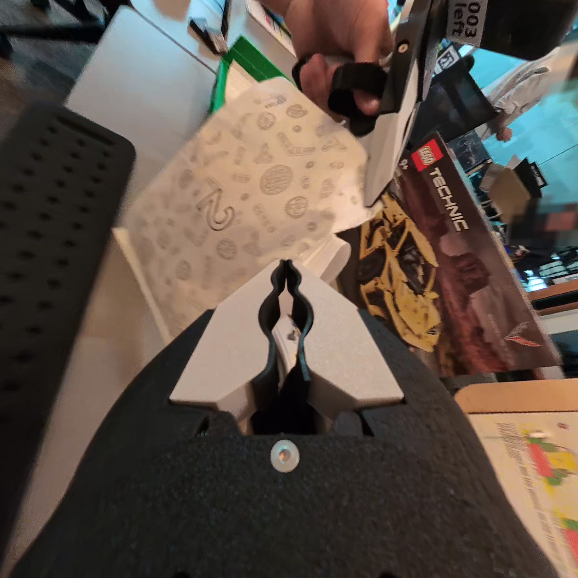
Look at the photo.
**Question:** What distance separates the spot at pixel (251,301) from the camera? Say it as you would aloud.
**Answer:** ten centimetres

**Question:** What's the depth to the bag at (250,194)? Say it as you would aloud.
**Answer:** nineteen centimetres

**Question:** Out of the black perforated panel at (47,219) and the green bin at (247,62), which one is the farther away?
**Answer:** the green bin

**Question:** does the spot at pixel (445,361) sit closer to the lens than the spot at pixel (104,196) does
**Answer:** no

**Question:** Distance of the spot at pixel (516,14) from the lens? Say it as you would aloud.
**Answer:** seventeen centimetres

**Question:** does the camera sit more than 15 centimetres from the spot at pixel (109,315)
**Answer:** yes

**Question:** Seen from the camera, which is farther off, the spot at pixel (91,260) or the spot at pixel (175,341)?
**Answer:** the spot at pixel (91,260)

